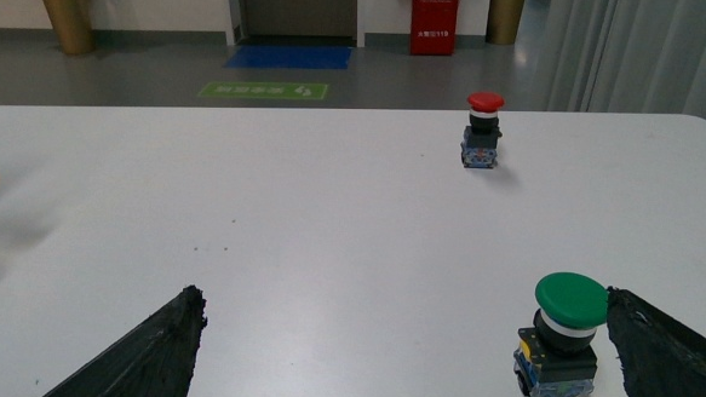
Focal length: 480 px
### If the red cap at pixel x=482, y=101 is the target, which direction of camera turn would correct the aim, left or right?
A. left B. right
B

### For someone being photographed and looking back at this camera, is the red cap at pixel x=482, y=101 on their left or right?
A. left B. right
A

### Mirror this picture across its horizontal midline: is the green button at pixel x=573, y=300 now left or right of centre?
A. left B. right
B

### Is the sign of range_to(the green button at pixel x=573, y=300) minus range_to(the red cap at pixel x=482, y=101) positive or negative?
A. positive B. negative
B

